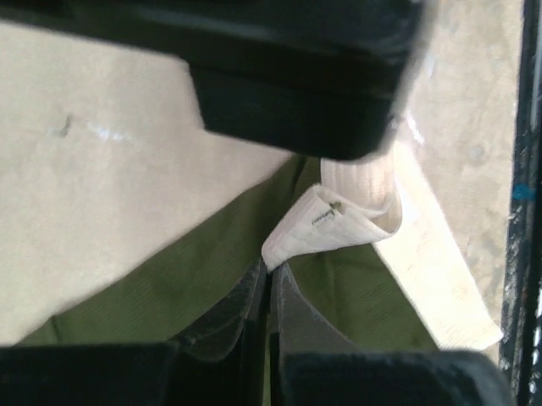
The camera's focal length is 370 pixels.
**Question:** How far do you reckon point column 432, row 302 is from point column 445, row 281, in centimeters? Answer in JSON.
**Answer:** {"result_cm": 1.5}

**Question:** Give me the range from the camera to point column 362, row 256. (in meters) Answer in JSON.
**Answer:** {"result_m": 0.213}

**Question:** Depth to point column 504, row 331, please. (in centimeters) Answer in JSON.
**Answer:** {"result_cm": 22.3}

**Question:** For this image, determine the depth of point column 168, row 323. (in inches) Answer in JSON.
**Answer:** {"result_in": 8.1}

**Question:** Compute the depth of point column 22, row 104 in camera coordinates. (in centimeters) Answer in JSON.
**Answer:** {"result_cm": 19.5}

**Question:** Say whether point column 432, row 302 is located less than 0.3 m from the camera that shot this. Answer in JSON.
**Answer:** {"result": true}

